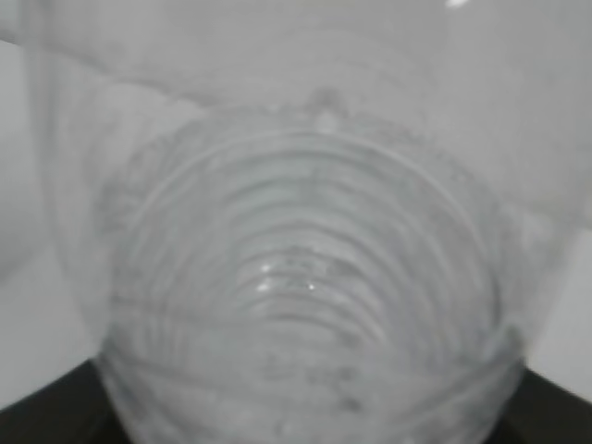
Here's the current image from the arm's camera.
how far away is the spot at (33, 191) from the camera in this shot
40.9 cm
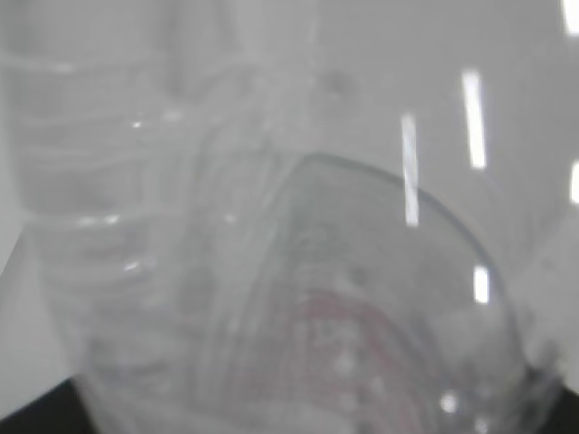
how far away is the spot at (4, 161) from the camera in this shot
47.3 cm
